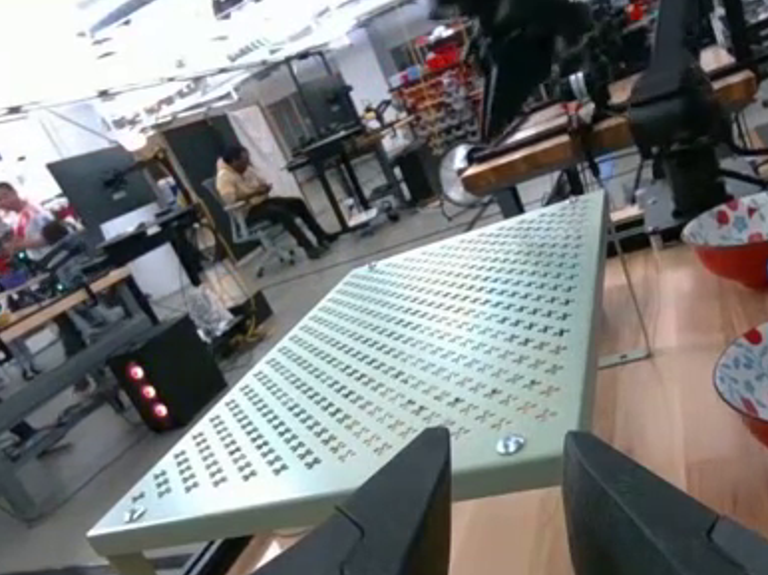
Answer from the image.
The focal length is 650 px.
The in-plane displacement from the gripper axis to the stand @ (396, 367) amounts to 1.6 inches left and 2.4 inches down.
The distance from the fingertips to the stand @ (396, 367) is 8.3 inches.
